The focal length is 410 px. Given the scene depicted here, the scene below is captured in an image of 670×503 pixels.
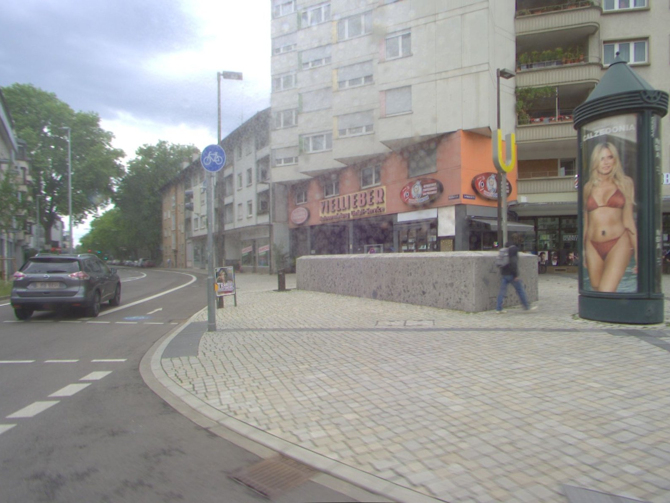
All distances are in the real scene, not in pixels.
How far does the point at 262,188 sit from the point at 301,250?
6.24 m

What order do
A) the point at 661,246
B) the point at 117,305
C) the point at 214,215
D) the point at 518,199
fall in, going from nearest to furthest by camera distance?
the point at 661,246 → the point at 117,305 → the point at 518,199 → the point at 214,215

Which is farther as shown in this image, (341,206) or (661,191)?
(341,206)

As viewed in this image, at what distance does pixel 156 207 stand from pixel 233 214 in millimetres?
42905

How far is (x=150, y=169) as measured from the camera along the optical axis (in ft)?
241

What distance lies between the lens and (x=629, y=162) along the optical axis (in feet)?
25.9

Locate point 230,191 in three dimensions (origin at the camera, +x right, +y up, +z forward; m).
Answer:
(-11.13, 6.17, 44.71)

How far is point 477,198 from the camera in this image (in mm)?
19799

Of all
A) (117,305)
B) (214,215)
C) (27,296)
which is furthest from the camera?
(214,215)

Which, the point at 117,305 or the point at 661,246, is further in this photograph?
the point at 117,305

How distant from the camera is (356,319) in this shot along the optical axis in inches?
386

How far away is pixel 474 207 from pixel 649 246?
1212 centimetres

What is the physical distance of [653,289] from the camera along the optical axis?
771 cm

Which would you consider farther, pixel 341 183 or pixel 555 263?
pixel 341 183

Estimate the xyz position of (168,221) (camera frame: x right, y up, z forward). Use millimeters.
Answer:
(-27116, 4623, 68443)

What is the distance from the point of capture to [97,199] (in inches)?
2698

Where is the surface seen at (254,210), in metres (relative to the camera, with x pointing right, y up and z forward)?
(-7.22, 3.51, 37.33)

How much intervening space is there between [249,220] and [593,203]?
32.9 meters

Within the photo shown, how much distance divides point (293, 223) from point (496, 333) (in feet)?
89.3

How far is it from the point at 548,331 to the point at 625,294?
181 cm

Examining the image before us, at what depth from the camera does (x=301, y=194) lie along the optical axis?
110 feet

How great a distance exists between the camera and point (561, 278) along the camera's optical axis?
61.7 feet

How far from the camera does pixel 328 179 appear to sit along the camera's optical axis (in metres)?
29.3
